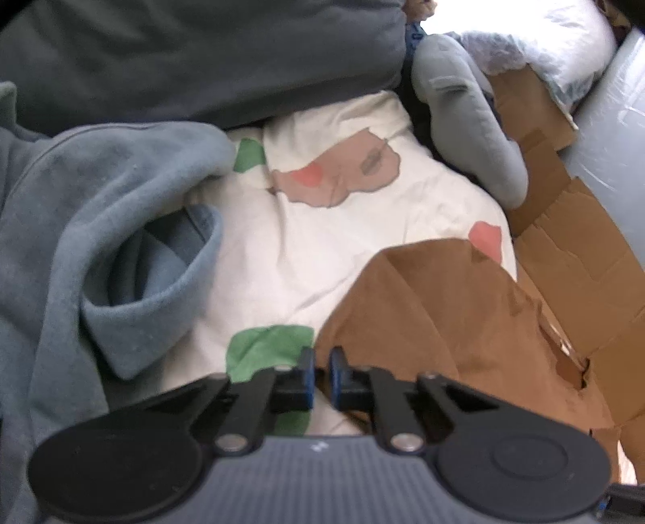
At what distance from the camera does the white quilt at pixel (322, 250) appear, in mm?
roughly 217 mm

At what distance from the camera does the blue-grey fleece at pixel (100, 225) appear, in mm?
roughly 88 mm

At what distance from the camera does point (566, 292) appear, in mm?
roughly 442 mm

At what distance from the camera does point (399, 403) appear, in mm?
roughly 77 mm

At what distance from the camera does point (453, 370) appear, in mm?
roughly 172 mm

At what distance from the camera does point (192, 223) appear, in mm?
roughly 153 mm

